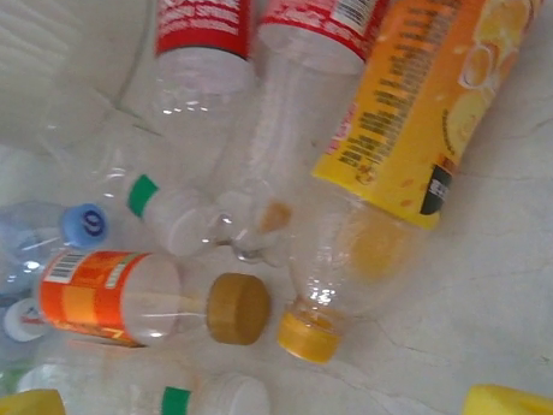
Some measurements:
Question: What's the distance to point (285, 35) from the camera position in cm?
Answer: Approximately 23.8 centimetres.

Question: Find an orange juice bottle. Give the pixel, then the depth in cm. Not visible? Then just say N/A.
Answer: (428, 100), 19.8 centimetres

